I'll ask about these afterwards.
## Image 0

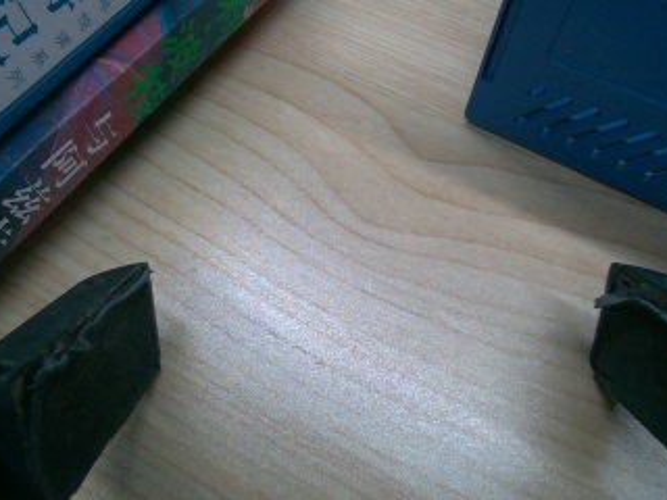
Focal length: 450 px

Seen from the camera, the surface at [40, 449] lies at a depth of six centimetres.
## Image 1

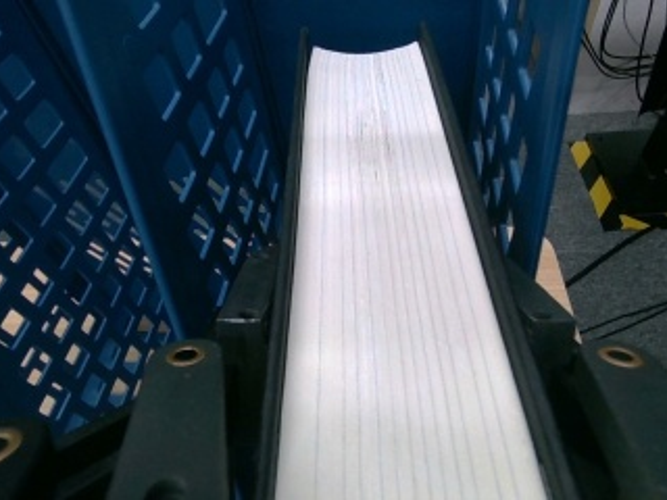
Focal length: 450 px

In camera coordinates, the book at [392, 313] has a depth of eight centimetres.
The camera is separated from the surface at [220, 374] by six centimetres.
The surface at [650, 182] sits one hundred ten centimetres from the camera.
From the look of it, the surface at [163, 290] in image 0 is ten centimetres from the camera.
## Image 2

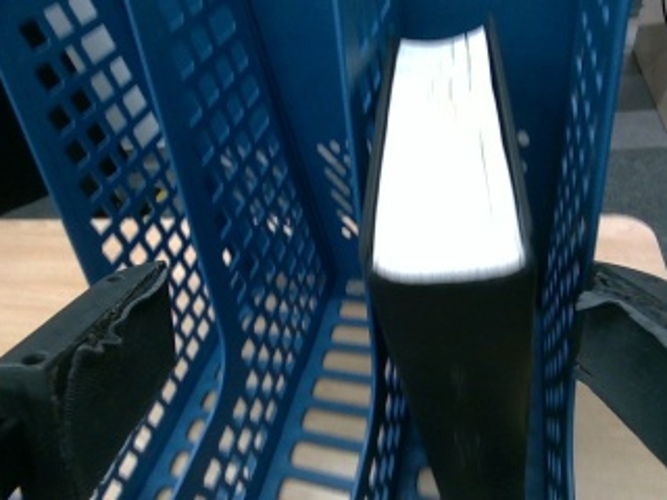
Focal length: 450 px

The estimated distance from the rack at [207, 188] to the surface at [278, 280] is nine centimetres.
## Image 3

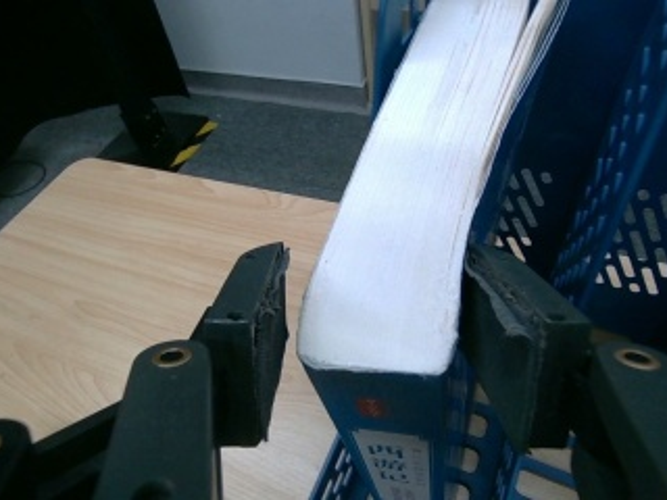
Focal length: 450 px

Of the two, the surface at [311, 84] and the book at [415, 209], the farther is the surface at [311, 84].
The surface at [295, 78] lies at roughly one hundred sixty centimetres from the camera.
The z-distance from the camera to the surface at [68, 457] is six centimetres.
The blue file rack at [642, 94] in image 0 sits nine centimetres from the camera.
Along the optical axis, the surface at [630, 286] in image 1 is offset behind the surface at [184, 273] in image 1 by eighty-six centimetres.
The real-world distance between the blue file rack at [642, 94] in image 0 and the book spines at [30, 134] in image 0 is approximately twelve centimetres.
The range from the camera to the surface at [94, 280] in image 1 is twenty centimetres.
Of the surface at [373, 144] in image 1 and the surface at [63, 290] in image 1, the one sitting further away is the surface at [63, 290] in image 1.
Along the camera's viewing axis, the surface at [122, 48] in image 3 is one hundred thirty-five centimetres out.
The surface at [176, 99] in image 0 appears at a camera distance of thirteen centimetres.
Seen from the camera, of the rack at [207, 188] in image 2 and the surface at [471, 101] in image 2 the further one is the rack at [207, 188] in image 2.
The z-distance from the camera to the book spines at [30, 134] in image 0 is nine centimetres.
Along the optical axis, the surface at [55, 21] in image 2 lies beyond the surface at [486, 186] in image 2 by twelve centimetres.
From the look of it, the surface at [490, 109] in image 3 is eleven centimetres from the camera.
